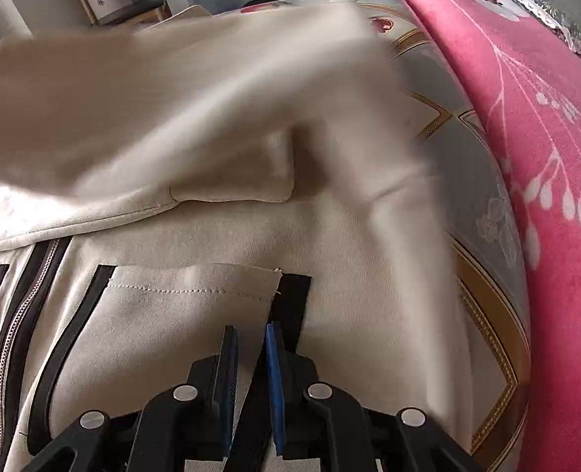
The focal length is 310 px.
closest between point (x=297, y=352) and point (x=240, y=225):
point (x=297, y=352)
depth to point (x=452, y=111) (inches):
6.7
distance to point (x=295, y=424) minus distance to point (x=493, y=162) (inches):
-3.5
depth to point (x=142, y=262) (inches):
5.8
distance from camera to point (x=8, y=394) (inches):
4.1
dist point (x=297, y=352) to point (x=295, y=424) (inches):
2.1
